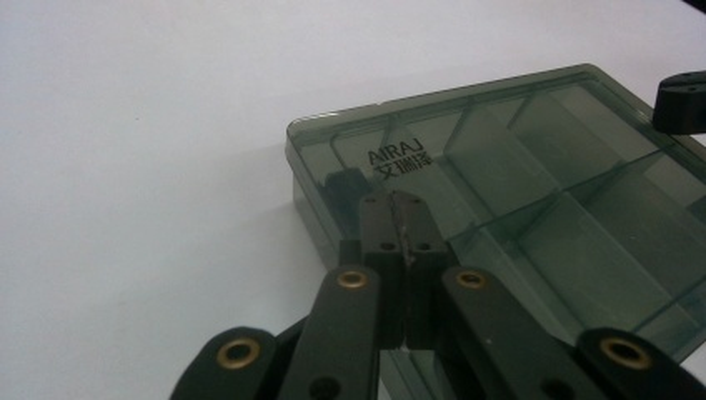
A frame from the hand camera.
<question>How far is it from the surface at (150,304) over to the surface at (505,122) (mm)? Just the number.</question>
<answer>212</answer>
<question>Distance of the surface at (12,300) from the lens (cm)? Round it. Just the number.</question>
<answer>13</answer>
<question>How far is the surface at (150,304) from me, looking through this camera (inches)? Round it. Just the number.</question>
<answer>5</answer>
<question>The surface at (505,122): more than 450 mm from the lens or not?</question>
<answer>No</answer>
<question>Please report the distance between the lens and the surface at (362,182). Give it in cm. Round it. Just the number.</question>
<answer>12</answer>
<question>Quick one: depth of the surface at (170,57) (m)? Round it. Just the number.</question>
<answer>0.23</answer>
